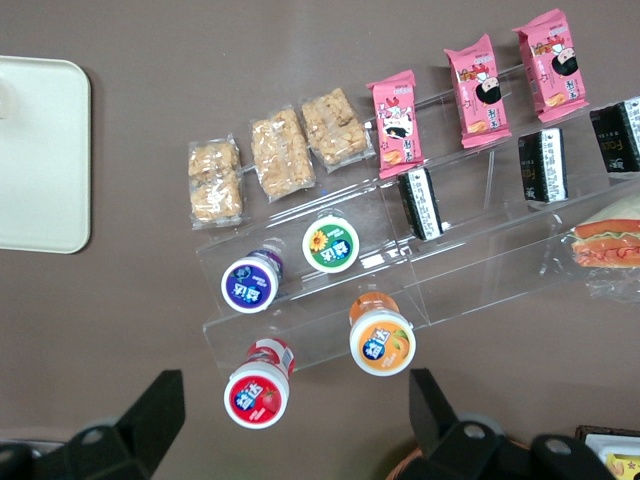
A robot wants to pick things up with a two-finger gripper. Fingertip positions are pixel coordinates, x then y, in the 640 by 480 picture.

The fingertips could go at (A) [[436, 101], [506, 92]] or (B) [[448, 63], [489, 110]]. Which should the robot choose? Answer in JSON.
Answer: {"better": "A", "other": "too_narrow"}

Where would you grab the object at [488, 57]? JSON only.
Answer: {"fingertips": [[441, 106], [502, 92]]}

